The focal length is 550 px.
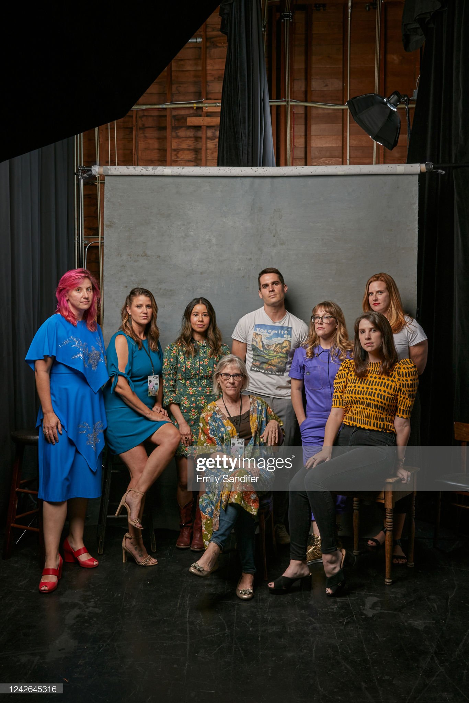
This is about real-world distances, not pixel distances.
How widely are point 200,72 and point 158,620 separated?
5.39 metres

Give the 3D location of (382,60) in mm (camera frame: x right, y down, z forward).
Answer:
(1511, -2961, 5555)

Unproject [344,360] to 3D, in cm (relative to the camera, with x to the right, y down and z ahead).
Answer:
(61, 5, 299)

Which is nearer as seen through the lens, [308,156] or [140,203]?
[140,203]

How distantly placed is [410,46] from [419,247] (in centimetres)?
150

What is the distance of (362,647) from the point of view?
2141mm

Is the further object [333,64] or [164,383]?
[333,64]

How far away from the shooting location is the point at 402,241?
3441mm

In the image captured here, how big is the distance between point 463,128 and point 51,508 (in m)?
3.38

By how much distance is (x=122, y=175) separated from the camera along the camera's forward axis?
3.51 meters

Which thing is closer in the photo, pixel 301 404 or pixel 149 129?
pixel 301 404

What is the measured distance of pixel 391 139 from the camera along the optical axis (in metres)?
3.76

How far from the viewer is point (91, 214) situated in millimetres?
5922

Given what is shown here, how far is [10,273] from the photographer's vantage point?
3.58 meters

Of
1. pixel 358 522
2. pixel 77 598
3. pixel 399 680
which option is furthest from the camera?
pixel 358 522

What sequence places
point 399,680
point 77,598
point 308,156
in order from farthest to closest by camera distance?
point 308,156, point 77,598, point 399,680

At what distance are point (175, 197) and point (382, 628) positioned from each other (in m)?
2.69

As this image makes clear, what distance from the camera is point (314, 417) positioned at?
122 inches

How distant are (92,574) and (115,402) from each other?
93 centimetres

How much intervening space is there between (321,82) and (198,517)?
463cm

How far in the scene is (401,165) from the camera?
11.2 ft

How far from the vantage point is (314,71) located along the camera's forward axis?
567cm

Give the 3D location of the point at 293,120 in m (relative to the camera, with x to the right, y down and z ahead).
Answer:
(0.61, -2.41, 5.68)
